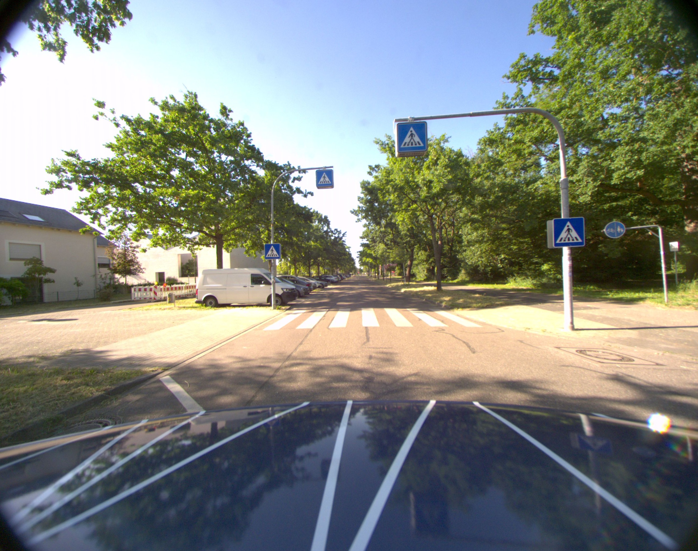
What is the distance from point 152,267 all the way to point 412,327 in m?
55.2

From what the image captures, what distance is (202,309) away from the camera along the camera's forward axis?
41.7ft

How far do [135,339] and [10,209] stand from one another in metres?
29.1

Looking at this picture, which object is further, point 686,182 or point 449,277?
point 449,277

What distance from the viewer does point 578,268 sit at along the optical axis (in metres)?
16.2

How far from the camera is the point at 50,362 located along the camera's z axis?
5.34m

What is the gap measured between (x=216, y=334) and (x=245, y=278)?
5.63 meters

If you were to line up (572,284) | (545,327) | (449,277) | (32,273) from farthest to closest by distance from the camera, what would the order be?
(449,277) → (32,273) → (572,284) → (545,327)

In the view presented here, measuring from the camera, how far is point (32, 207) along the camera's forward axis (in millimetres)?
24155

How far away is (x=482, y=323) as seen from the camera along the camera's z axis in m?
8.36

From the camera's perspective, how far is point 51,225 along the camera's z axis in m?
22.8

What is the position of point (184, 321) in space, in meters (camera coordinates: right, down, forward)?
(-6.64, 1.72, 9.82)

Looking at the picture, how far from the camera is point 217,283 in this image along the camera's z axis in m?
12.7

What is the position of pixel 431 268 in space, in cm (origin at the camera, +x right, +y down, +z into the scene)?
(1362, -168, 4094)

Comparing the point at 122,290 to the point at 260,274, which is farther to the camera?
the point at 122,290

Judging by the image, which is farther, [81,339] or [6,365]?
[81,339]

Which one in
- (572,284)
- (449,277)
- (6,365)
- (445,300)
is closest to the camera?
(6,365)

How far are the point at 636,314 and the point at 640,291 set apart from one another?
9.40 m

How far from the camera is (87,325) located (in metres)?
9.42

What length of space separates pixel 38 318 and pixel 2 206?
21.4 meters

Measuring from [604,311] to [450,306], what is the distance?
523 cm

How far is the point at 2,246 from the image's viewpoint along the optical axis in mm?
19789

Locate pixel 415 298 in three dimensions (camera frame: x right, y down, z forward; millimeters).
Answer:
(4522, 1423, 16992)
